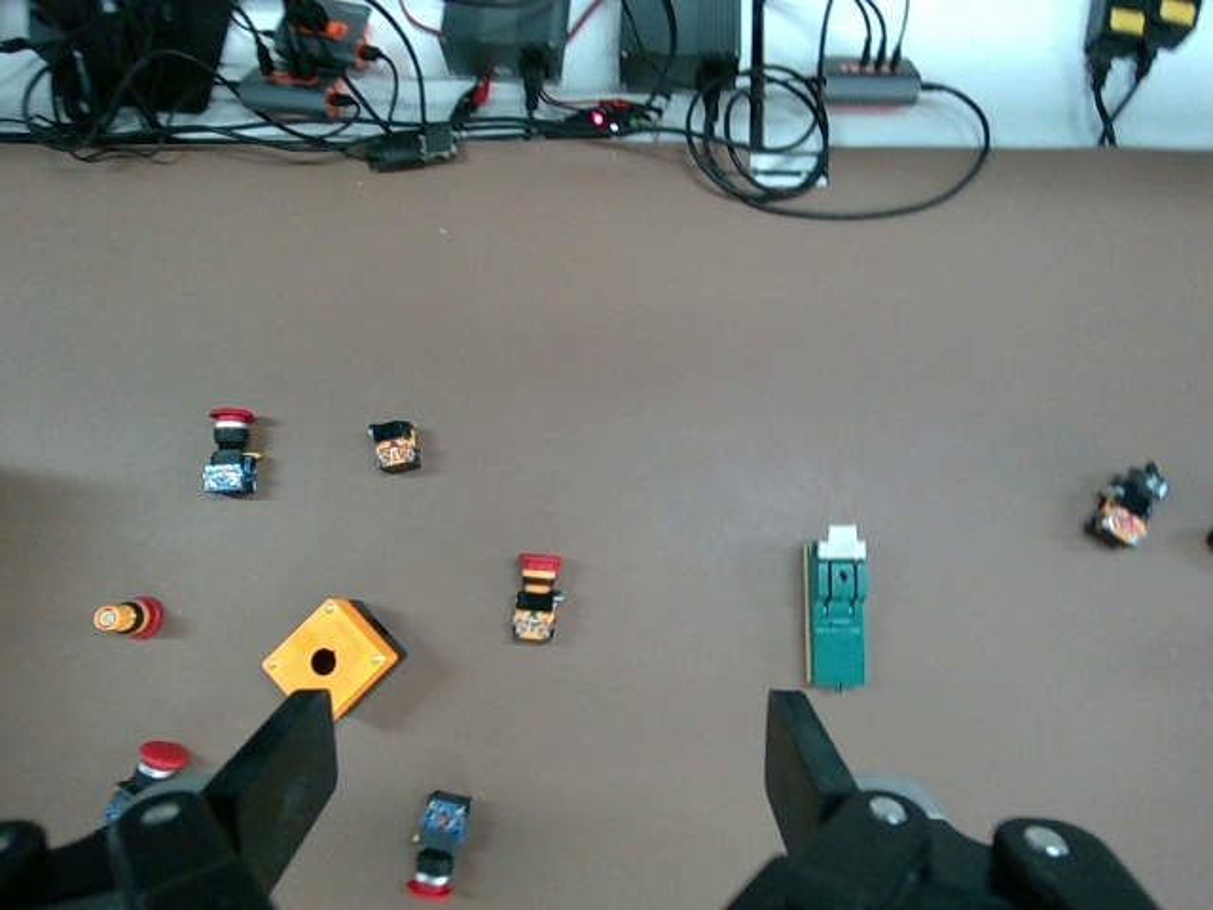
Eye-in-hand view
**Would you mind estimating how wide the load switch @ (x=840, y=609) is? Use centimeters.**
Approx. 5.0 cm

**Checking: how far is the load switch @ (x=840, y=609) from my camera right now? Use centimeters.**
Approx. 62.0 cm

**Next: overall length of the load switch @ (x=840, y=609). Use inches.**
Approx. 5.4 in

